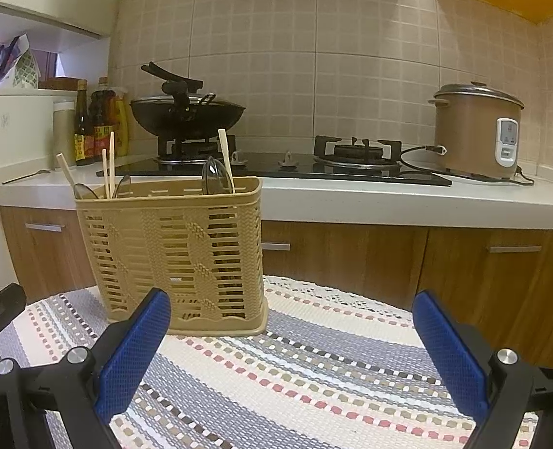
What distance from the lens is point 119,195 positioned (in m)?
0.304

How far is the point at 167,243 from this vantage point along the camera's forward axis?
250mm

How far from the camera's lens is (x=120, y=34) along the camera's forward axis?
2.970 feet

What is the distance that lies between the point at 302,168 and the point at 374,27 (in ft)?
2.230

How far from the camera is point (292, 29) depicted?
2.832 feet

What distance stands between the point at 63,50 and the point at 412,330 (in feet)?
5.010

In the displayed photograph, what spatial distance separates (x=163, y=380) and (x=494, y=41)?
1.360 meters

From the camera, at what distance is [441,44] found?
31.84 inches

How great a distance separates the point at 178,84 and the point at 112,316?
35.1 cm

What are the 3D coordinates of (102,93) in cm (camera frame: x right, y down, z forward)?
(-59.5, -43.0, 81.8)

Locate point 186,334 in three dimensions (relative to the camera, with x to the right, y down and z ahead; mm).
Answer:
(-92, 112, 282)

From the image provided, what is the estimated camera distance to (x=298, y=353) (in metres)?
0.260

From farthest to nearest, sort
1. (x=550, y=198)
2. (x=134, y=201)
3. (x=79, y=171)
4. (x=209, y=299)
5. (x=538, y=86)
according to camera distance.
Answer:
(x=538, y=86) > (x=79, y=171) > (x=550, y=198) > (x=209, y=299) > (x=134, y=201)

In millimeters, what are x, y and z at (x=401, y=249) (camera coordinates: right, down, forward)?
(203, 43, 460)

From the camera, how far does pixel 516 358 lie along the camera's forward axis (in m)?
0.055

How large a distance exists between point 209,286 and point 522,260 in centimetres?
56.3

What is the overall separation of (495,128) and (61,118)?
3.771 feet

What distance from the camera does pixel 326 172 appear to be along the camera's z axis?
1.792 feet

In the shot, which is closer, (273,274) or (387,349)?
(387,349)

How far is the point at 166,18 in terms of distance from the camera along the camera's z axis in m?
0.879

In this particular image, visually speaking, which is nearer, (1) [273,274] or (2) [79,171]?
(1) [273,274]

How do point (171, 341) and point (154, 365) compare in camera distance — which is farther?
point (171, 341)

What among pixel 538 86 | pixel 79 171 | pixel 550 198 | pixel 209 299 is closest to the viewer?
pixel 209 299
